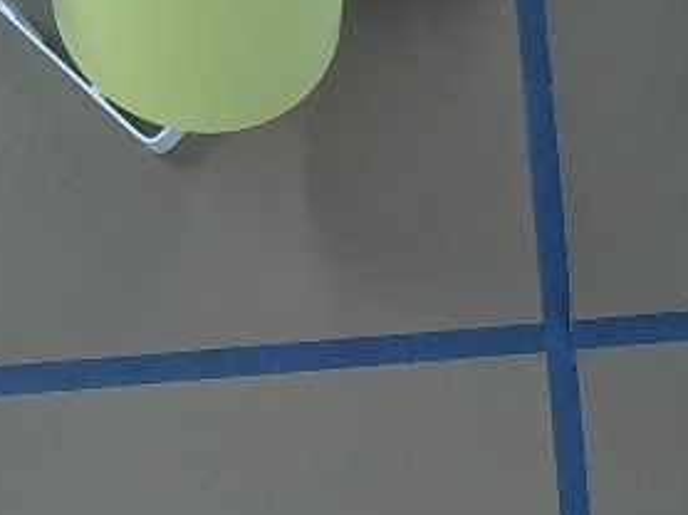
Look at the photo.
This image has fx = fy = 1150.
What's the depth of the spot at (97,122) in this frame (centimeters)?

Close to 40.0 centimeters.

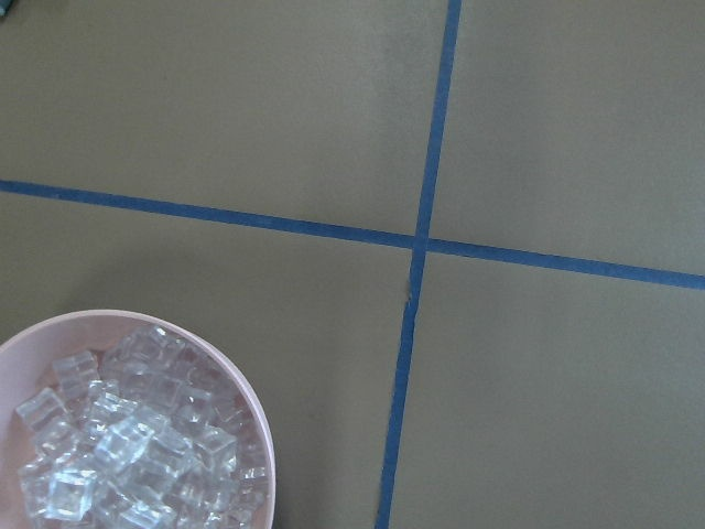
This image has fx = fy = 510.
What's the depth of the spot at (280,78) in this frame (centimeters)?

Close to 40.4 centimeters.

